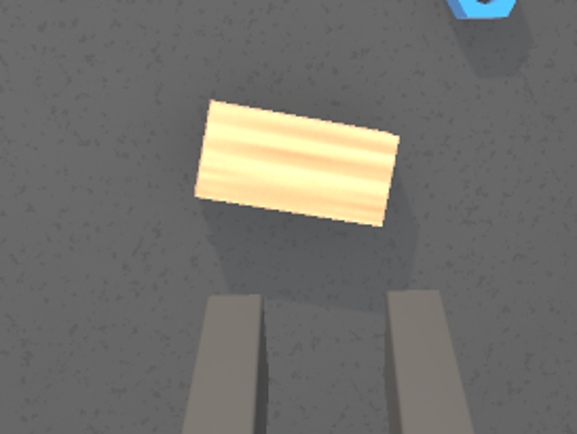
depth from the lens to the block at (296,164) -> 22.5 centimeters
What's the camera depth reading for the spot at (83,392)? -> 24.7 centimeters
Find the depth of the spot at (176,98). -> 23.6 centimeters
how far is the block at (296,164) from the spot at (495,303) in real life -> 7.7 centimeters
